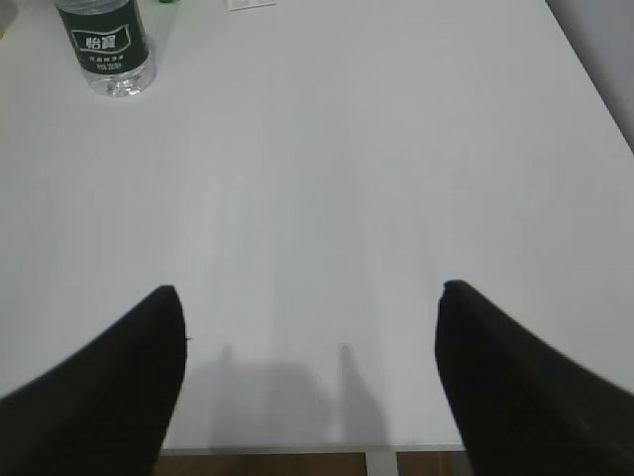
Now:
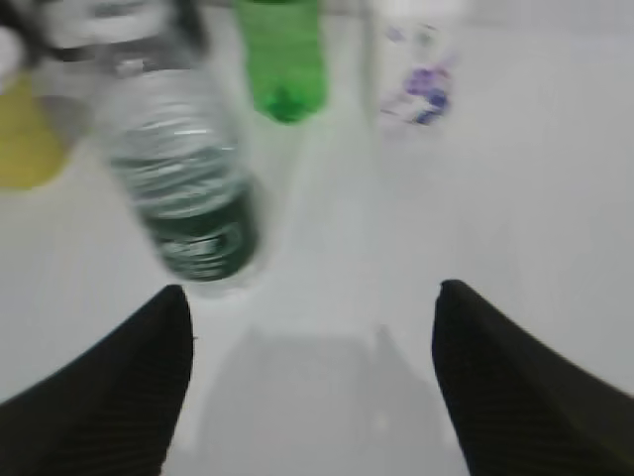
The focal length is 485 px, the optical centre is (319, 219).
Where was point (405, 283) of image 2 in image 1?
[248, 82]
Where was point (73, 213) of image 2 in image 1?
[26, 70]
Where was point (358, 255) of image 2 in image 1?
[219, 72]
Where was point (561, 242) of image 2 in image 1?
[340, 56]
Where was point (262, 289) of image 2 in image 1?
[159, 93]
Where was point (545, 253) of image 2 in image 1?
[330, 62]
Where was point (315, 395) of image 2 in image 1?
[196, 134]
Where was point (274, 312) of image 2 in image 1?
[168, 103]
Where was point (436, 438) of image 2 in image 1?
[264, 143]
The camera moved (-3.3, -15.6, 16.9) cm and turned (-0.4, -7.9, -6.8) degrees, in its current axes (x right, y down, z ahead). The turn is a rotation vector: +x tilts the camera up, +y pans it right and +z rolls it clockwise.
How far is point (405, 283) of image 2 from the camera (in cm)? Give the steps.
In image 1: (248, 82)
Lens distortion: small
With the camera's turn undone = (248, 82) rotated by (0.4, 7.9, 6.8) degrees = (332, 76)
Disparity in y = 76 − 283 = -207 px
Pixels from centre = 76 − 219 = -143 px
Depth = (focal length × move down − pixels from centre × move ahead) ÷ disparity = (485 × (-15.6) − (-143) × 16.9) ÷ (-207) = (-7566 − (-2416.7)) ÷ (-207) = -5149.3 ÷ (-207) = 24.9 cm
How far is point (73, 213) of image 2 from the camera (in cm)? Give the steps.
In image 1: (26, 70)
Lens distortion: small
With the camera's turn undone = (26, 70) rotated by (0.4, 7.9, 6.8) degrees = (128, 49)
Disparity in y = 49 − 213 = -164 px
Pixels from centre = 49 − 219 = -170 px
Depth = (focal length × move down − pixels from centre × move ahead) ÷ disparity = (485 × (-15.6) − (-170) × 16.9) ÷ (-164) = (-7566 − (-2873)) ÷ (-164) = -4693 ÷ (-164) = 28.6 cm
